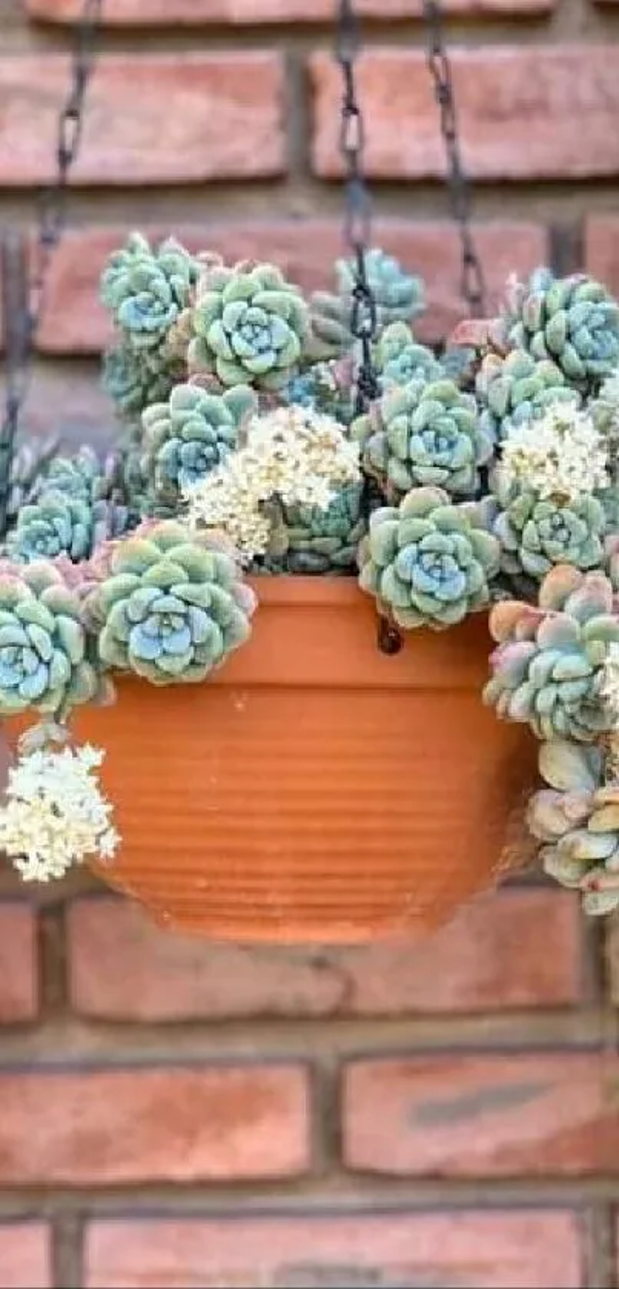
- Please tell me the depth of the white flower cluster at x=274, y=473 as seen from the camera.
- 105.3 cm
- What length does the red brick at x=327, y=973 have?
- 24.0 cm
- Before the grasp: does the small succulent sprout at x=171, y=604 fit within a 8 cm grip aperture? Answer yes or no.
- yes
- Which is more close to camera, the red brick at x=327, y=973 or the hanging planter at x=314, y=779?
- the hanging planter
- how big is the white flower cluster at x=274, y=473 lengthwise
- 6.2 cm
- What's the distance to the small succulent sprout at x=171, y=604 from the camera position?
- 101.0 cm
